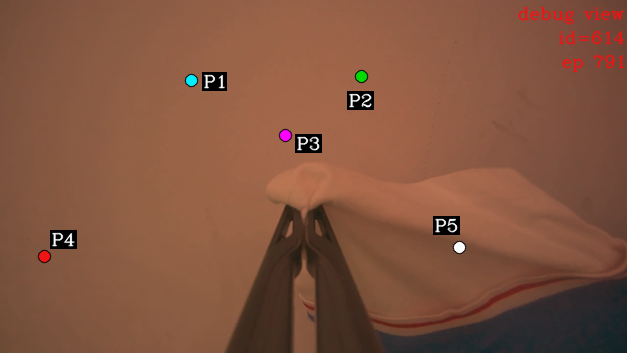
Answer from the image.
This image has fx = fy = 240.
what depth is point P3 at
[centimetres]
27.1 cm from the camera.
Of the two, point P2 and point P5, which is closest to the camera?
The closer one is point P5.
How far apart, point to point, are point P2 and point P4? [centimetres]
41.0 cm
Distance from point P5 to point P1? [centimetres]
Approximately 27.2 cm.
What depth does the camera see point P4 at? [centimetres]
25.7 cm, roughly.
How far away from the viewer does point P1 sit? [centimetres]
Depth: 24.8 cm.
